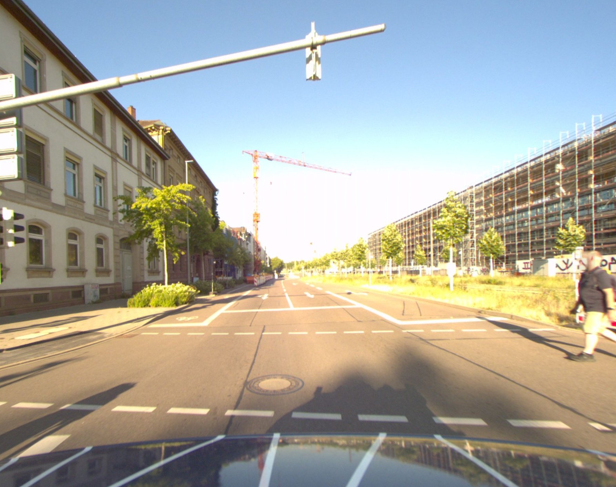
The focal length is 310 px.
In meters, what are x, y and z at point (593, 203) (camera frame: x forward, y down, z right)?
(48.49, -4.98, 38.98)

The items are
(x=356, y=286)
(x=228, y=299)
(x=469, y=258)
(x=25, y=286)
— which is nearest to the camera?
(x=25, y=286)

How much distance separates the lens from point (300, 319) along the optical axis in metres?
10.7

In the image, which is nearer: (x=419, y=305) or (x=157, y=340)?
(x=157, y=340)

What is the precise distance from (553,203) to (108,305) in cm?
6587

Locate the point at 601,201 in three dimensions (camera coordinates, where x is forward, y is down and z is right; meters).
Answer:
(47.50, -5.16, 39.11)

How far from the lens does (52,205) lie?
1343 centimetres

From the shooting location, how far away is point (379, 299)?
16749 mm

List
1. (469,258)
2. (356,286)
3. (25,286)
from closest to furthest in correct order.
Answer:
(25,286) → (356,286) → (469,258)

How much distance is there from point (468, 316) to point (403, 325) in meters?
2.64

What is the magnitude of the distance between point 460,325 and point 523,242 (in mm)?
63565

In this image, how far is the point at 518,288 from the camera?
2402cm

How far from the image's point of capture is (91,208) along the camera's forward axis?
53.9ft

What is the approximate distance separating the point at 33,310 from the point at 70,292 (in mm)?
2444

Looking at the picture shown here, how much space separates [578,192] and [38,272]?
64.1 meters

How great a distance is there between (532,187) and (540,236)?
9.22 metres

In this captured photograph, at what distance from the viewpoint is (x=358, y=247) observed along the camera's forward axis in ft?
126

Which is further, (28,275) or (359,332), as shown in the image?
(28,275)

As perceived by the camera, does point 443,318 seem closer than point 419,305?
Yes

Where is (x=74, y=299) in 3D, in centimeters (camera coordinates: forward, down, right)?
(1442, 282, -1184)

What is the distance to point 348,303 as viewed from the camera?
50.1 ft

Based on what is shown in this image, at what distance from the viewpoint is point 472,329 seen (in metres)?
8.51

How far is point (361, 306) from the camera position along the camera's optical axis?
13.9 metres
